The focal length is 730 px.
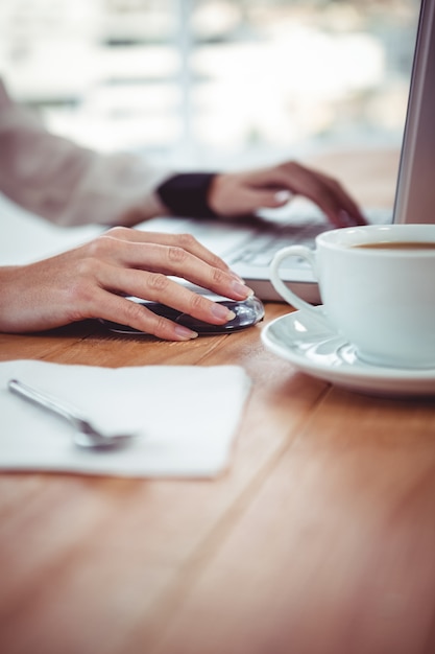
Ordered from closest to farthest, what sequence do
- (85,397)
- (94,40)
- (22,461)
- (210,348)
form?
(22,461), (85,397), (210,348), (94,40)

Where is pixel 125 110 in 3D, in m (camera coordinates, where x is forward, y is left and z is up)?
(4.31, 0.54, 1.28)

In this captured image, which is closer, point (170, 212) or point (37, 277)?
point (37, 277)

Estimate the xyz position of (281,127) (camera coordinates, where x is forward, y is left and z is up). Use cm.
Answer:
(433, -38, 118)

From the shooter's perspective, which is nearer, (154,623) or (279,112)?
(154,623)

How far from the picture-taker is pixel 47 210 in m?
1.49

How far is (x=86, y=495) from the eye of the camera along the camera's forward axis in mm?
405

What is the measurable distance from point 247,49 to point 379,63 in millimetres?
750

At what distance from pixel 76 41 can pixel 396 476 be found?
4.10 meters

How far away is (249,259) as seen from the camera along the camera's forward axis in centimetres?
87

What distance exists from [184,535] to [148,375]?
0.74 ft

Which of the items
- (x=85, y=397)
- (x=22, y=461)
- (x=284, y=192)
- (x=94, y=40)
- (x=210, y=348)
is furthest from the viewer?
(x=94, y=40)

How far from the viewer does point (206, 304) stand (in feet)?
2.20

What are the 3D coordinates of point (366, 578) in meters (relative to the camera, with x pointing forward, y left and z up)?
(0.33, -0.07, -0.11)

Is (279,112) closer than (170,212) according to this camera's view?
No

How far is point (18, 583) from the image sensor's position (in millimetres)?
329

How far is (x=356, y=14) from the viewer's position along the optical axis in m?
3.85

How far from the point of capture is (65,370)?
1.94 feet

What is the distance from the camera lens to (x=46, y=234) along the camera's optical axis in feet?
10.0

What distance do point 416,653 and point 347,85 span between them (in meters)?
4.03

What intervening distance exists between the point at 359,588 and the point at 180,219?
939mm

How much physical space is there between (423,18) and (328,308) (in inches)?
12.6

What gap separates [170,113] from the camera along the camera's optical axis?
4328 mm
